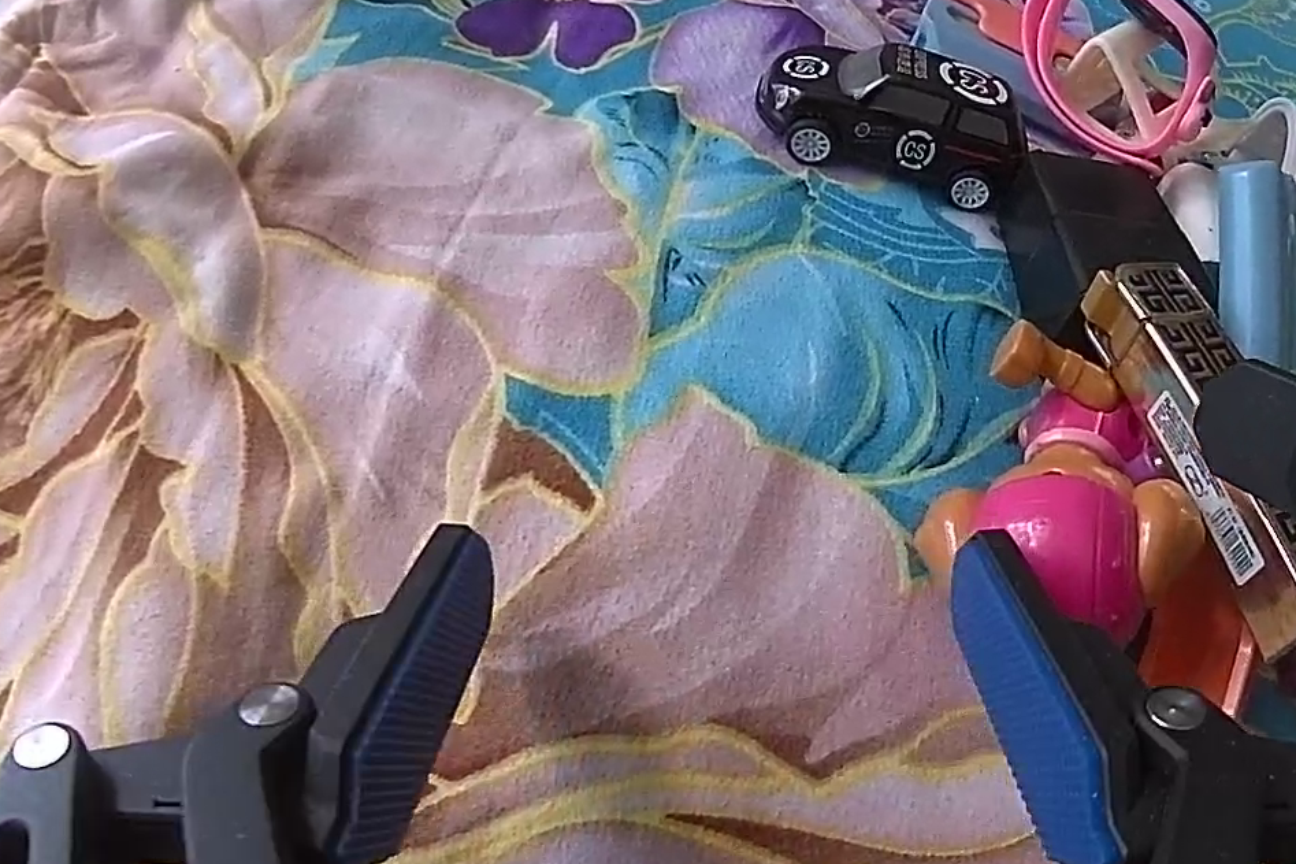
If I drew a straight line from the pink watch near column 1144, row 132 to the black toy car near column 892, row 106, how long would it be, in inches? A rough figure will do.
approximately 3 in

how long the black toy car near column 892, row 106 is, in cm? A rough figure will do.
approximately 7 cm

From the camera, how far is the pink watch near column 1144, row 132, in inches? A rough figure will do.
approximately 8 in

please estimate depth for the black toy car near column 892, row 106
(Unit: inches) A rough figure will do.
approximately 8 in

